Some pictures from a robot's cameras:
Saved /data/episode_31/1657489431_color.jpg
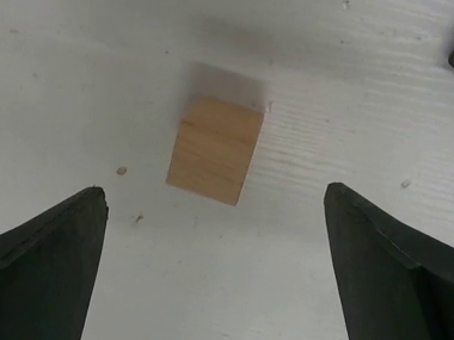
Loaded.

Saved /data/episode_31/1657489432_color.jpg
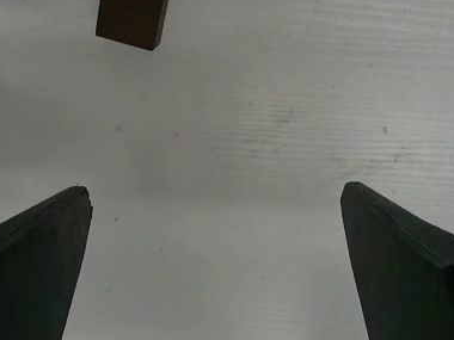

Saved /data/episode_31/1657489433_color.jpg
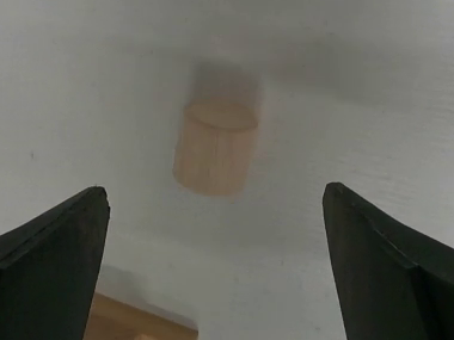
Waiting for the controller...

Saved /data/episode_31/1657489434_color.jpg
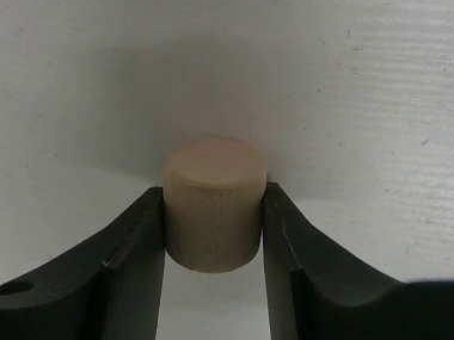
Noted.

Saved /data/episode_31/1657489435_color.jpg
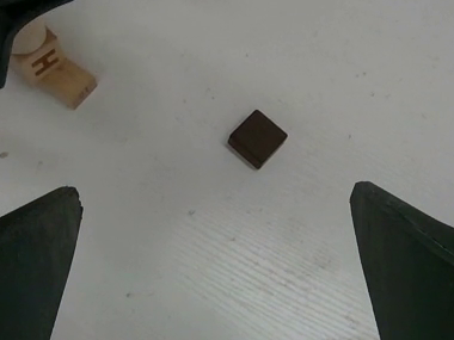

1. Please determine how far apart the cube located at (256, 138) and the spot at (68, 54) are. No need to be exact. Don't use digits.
Fifteen centimetres.
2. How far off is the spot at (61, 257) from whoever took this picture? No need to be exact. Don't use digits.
Thirteen centimetres.
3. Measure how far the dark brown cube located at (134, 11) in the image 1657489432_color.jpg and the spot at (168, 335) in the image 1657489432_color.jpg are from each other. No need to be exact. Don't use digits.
Twenty-three centimetres.
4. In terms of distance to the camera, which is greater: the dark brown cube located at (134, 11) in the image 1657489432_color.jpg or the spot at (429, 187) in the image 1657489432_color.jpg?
The spot at (429, 187) in the image 1657489432_color.jpg.
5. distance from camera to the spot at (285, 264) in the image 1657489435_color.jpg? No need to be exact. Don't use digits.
Thirty-one centimetres.
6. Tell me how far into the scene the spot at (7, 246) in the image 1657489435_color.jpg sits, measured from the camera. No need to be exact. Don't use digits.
Ten centimetres.
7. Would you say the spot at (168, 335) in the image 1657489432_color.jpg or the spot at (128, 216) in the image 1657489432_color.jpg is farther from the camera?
The spot at (168, 335) in the image 1657489432_color.jpg.
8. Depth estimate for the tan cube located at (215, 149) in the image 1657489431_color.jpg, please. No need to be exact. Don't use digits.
Eighteen centimetres.
